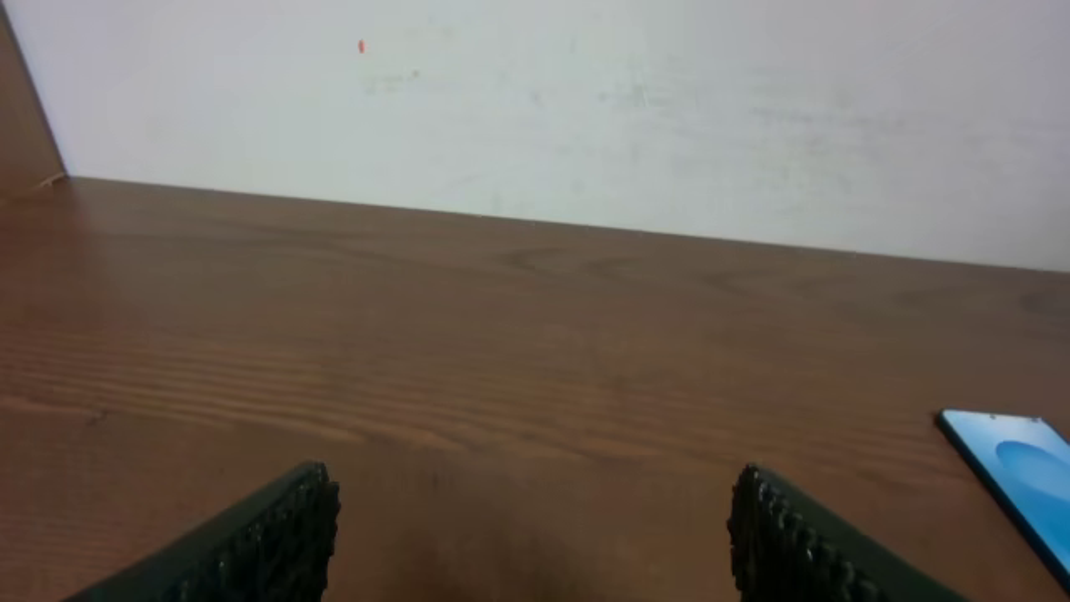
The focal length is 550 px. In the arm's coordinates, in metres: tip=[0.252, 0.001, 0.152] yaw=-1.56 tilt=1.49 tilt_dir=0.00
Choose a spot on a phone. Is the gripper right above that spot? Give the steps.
Phone: at (1012, 448)
Going straight down, the gripper lands: below the picture
Error right in the picture ≈ 0.323 m
Error up in the picture ≈ 0.188 m
Picture right, in the arm's axes = (cos(yaw), sin(yaw)) = (cos(-1.56), sin(-1.56)) = (0.011, -1.000)
Picture up, in the arm's axes = (-sin(yaw), cos(yaw)) = (1.000, 0.011)
Move = error right * picture right + error up * picture up = 0.323 * (0.011, -1.000) + 0.188 * (1.000, 0.011) = (0.192, -0.321) m
Goal = tip + move = (0.252, 0.001) + (0.192, -0.321) = (0.444, -0.320) m
Length of the move = sqrt(0.192^2 + (-0.321)^2) = 0.374 m
Lined up (within 0.02 m)? 0.374 >= 0.02, so no
